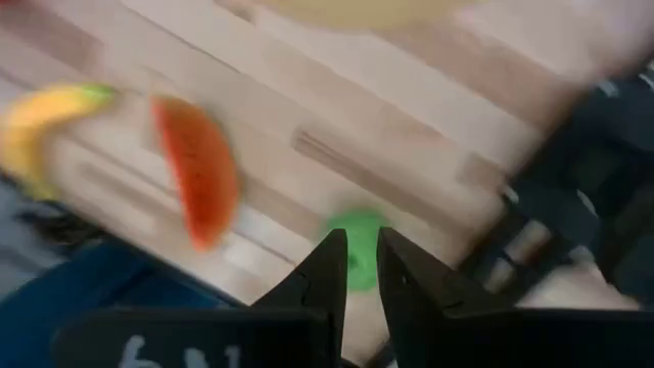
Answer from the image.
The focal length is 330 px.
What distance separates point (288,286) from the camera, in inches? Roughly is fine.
3 inches.

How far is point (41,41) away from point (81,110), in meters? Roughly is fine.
That's roughly 0.07 meters.

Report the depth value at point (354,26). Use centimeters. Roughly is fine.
Roughly 29 centimeters.

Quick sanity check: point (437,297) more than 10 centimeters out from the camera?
no

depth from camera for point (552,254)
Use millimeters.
Around 326 millimeters.

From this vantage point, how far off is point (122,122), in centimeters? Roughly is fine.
Point (122,122) sits about 35 centimeters away.

